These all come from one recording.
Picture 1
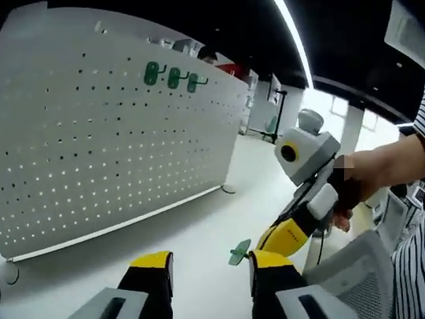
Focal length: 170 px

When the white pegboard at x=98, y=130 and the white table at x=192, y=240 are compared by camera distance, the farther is the white table.
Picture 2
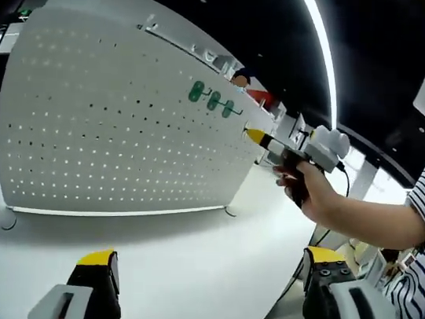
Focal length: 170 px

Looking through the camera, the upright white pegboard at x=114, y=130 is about 247 millimetres away.
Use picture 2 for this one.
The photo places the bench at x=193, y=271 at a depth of 287 millimetres.
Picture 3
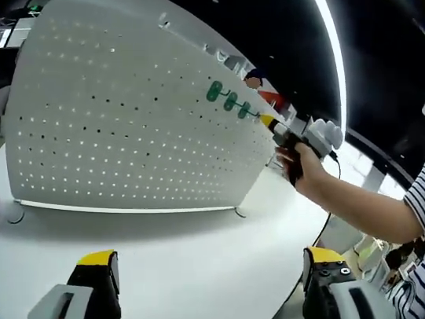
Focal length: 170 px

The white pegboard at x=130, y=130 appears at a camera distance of 257 millimetres.
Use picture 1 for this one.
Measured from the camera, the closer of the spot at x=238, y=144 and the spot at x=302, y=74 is the spot at x=238, y=144.
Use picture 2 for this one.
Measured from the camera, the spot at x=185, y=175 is 410 millimetres away.
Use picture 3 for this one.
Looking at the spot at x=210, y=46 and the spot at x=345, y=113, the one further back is the spot at x=345, y=113.
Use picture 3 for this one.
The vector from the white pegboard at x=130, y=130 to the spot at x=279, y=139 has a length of 295 millimetres.
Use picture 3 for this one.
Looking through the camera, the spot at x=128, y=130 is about 257 millimetres away.
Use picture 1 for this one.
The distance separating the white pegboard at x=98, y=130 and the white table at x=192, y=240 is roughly 286 millimetres.
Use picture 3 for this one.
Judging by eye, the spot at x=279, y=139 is 338 millimetres from the camera.
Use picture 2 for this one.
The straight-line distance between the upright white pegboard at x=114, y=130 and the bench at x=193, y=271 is 314 millimetres.
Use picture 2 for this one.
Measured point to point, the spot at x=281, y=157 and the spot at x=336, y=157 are 101 millimetres apart.
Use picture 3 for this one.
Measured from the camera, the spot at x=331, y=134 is 262 millimetres away.
